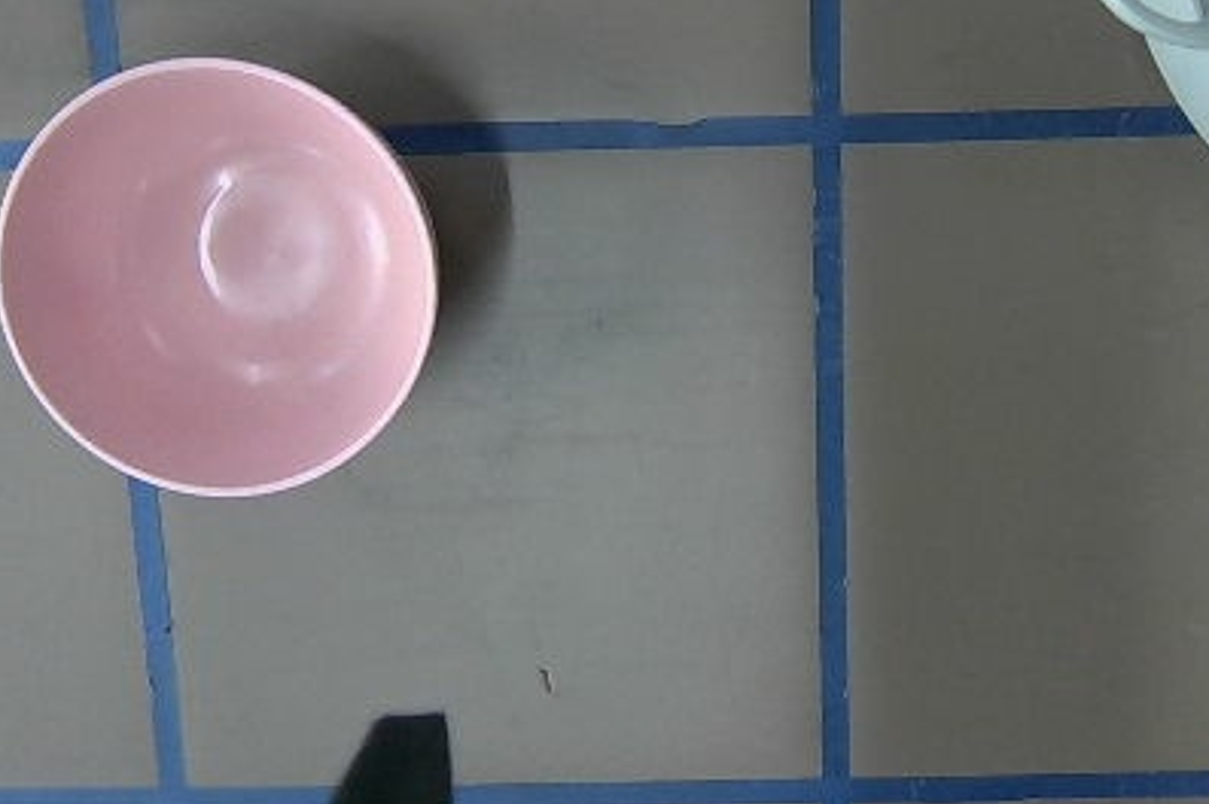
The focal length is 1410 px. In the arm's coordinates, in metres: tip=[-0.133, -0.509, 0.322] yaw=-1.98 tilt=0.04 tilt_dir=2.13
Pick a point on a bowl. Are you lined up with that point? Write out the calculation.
Bowl: at (217, 257)
Spot straight below the gripper: (822, 276)
Offset right in the image ~ -0.202 m
Offset up in the image ~ 0.009 m
Image right, in the arm's axes = (cos(yaw), sin(yaw)) = (cos(-1.98), sin(-1.98)) = (-0.398, -0.917)
Image up, in the arm's axes = (-sin(yaw), cos(yaw)) = (0.917, -0.398)
Move = offset right * image right + offset up * image up = -0.202 * (-0.398, -0.917) + 0.009 * (0.917, -0.398) = (0.089, 0.182) m
Target = tip + move = (-0.133, -0.509) + (0.089, 0.182) = (-0.044, -0.327) m
Distance to move = sqrt(0.089**2 + 0.182**2) = 0.203 m
Lined up (within 0.02 m)? 0.203 >= 0.02, so no
